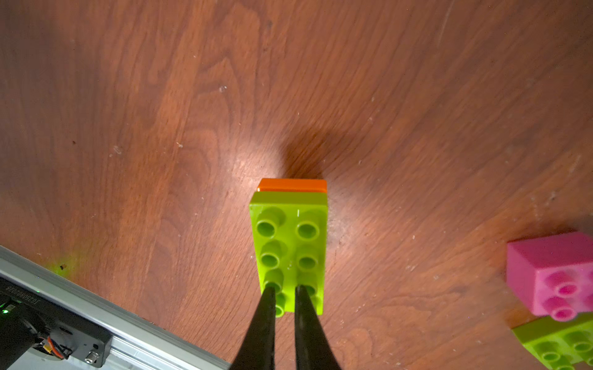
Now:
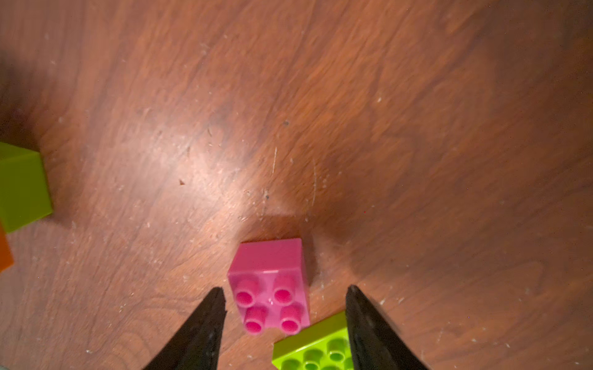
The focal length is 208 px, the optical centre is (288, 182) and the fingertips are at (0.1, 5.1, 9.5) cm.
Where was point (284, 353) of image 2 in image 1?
[538, 337]
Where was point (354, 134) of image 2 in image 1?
out of view
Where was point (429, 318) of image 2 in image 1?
out of view
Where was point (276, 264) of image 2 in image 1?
[585, 257]
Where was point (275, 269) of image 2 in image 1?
[589, 262]
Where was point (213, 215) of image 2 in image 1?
[486, 220]
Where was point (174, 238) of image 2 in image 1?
[437, 245]
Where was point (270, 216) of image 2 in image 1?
[550, 215]
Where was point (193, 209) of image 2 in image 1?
[467, 218]
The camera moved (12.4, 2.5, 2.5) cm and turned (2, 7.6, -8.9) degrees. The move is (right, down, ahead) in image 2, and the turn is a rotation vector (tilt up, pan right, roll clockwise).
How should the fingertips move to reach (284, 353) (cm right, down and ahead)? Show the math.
In image 1: (538, 337)
Lens distortion: small
With the camera's turn undone = (538, 337) rotated by (-2, -7.6, 8.9) degrees = (462, 359)
Shift in x = 462 - 284 = 178 px
Pixels from centre = 462 - 288 = 174 px
Depth = (focal length * move right - pixels from centre * move ahead) / shift = (208 * 12.4 - 174 * 2.5) / 178 = (2579.2 - 435) / 178 = 2144.2 / 178 = 12.0 cm
Right of the camera: about -0.2 cm
Down from the camera: about 9.3 cm
From the fingertips = (right, down, depth) - fingertips = (-0.2, 9.3, 12.0) - (0.1, 5.1, 9.5) = (-0.3, 4.2, 2.5) cm
Between the fingers? no
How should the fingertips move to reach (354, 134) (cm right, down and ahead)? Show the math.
In image 1: out of view, so can't triangulate
Depth: about 8.1 cm
Right of the camera: about 2.6 cm
Down from the camera: about -1.7 cm
From the fingertips = (right, down, depth) - fingertips = (2.6, -1.7, 8.1) - (0.1, 5.1, 9.5) = (2.5, -6.8, -1.4) cm
Between the fingers? no
